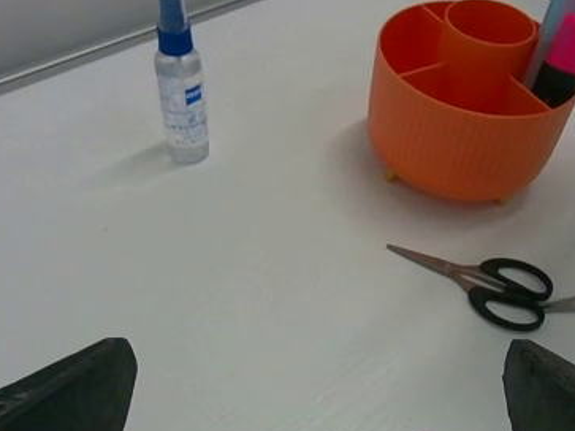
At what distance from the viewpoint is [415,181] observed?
44.7 cm

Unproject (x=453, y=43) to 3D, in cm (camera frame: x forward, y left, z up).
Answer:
(41.5, -11.1, 11.3)

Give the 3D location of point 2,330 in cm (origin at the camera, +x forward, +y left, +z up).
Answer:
(37.9, 17.0, -6.9)

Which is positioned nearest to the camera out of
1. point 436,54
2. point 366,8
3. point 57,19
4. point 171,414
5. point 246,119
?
point 171,414

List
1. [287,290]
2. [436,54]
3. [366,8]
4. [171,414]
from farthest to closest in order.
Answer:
1. [366,8]
2. [436,54]
3. [287,290]
4. [171,414]

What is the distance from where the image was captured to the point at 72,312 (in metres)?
0.388

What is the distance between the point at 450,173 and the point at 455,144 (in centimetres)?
2.5

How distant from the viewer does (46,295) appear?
0.398 meters

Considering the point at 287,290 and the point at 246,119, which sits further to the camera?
the point at 246,119

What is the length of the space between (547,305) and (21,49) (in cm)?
50.9

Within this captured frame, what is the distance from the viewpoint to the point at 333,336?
380 millimetres

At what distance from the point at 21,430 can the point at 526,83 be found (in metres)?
0.407

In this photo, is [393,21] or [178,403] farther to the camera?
[393,21]

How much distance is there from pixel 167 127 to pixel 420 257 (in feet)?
0.682

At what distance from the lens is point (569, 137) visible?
531mm

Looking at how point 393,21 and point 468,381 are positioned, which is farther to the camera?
point 393,21

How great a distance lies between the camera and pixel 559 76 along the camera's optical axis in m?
0.401

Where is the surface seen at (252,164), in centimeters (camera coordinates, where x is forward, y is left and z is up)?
(49.1, 2.6, 3.9)

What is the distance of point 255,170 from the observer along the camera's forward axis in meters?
0.487

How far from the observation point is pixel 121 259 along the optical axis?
42.1 centimetres

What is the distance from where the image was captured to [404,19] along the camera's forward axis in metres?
0.470

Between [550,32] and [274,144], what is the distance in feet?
0.722

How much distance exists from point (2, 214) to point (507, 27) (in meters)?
0.376
